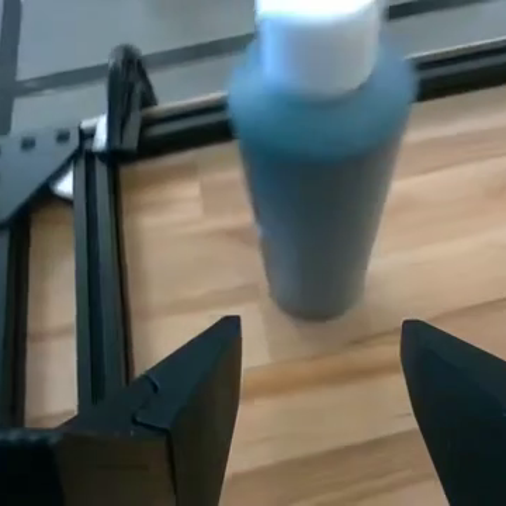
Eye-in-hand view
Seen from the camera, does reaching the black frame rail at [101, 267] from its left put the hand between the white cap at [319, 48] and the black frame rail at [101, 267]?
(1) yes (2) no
2
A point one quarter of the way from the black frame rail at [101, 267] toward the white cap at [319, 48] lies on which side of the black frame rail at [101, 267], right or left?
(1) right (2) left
1
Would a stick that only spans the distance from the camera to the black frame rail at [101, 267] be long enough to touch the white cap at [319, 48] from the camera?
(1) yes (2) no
1
